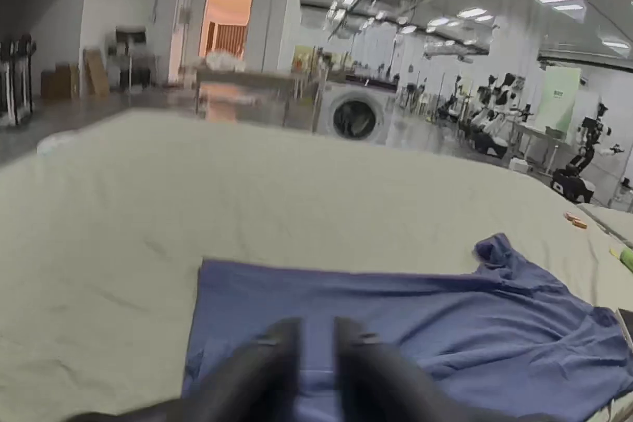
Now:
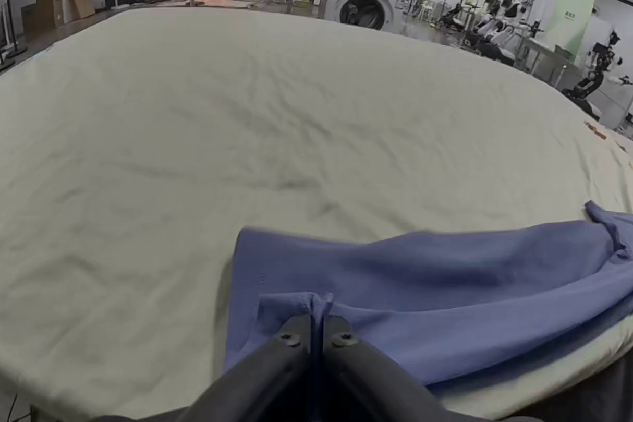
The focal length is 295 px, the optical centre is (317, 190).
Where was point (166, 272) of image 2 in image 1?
[126, 386]
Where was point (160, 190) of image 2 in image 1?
[129, 321]
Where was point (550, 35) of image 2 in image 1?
[540, 117]
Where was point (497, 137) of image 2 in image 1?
[450, 262]
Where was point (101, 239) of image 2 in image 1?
[83, 352]
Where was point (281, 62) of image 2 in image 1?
[252, 193]
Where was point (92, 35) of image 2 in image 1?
[95, 138]
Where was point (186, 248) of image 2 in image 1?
[142, 371]
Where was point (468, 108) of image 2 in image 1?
[427, 232]
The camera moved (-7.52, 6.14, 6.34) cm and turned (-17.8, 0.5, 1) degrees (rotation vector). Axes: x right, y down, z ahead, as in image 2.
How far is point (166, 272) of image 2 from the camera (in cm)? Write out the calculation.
Match in image 1: (126, 386)
Lens distortion: too large to triangulate
Depth ≈ 18.2 cm
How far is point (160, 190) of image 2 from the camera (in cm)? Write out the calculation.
Match in image 1: (129, 321)
Lens distortion: too large to triangulate
Depth ≈ 23.3 cm
